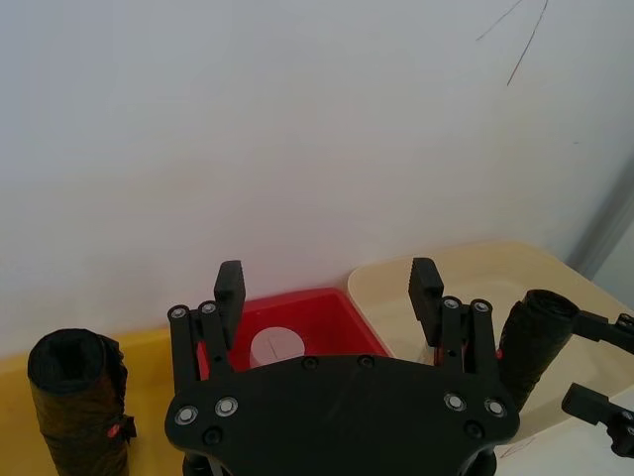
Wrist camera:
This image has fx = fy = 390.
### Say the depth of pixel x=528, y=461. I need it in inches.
15.9 inches.

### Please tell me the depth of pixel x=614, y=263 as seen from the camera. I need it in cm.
84.4 centimeters.

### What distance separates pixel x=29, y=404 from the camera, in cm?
35.3 centimeters.

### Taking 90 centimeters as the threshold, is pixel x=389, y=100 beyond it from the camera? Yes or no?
No.

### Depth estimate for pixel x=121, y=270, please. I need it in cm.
33.9 centimeters.

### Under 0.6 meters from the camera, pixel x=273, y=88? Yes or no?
Yes.

